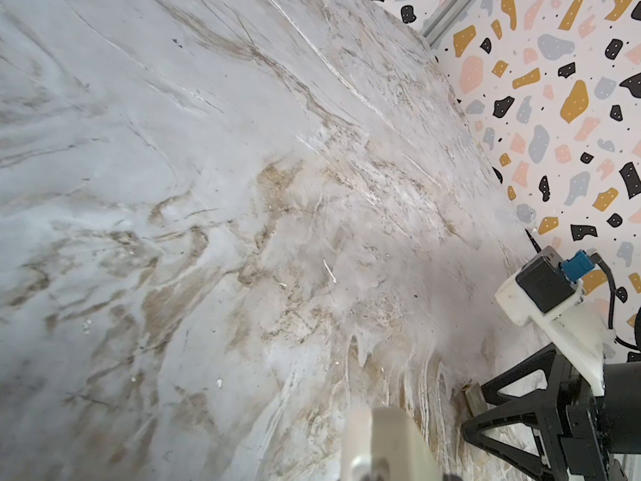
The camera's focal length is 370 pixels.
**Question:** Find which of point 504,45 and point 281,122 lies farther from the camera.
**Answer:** point 504,45

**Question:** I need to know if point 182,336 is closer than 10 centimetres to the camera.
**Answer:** no

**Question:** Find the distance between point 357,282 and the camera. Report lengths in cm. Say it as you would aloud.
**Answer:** twenty-nine centimetres

